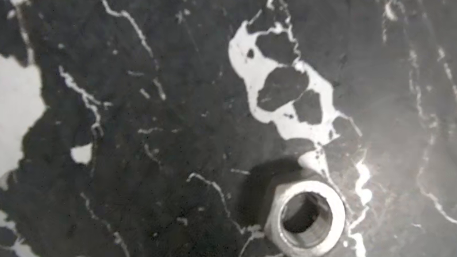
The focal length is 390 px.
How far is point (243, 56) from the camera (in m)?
0.12
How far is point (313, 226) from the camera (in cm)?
12.5
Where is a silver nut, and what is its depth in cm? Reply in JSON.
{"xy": [304, 211], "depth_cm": 12.6}
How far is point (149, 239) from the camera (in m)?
0.12
